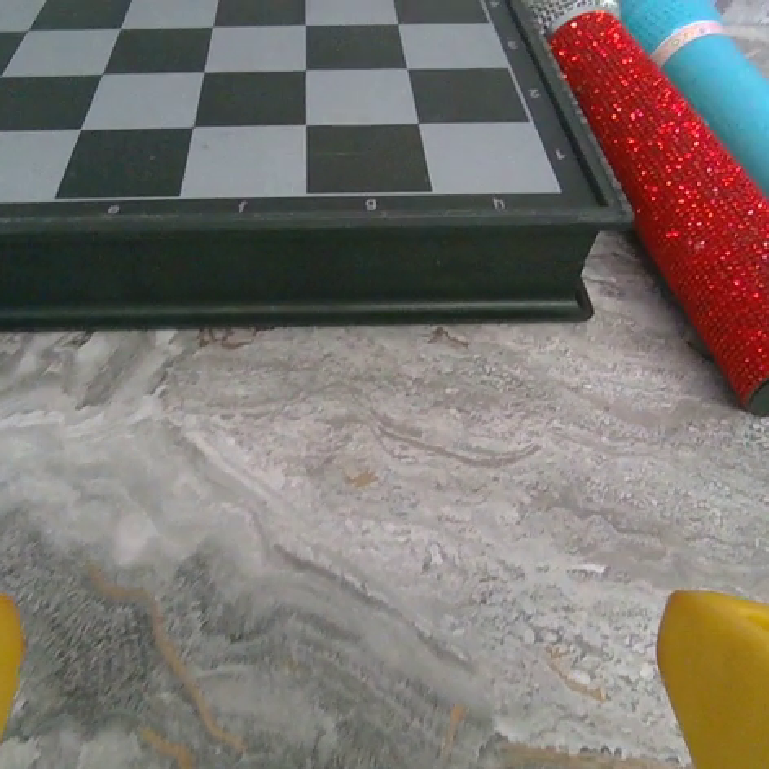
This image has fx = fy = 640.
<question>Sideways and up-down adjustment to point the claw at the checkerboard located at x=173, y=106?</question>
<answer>Left: 60 mm; up: 66 mm.</answer>
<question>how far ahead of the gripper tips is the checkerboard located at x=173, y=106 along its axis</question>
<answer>187 mm.</answer>
